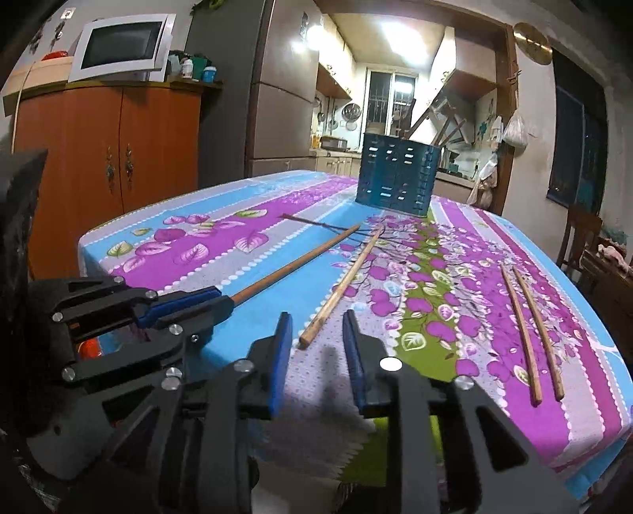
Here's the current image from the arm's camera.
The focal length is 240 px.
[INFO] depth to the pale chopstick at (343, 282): 194 mm.
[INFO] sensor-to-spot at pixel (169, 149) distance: 768 mm.
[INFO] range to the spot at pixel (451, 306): 184 mm.
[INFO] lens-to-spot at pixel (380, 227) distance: 346 mm.
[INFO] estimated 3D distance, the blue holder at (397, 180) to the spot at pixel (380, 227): 133 mm.
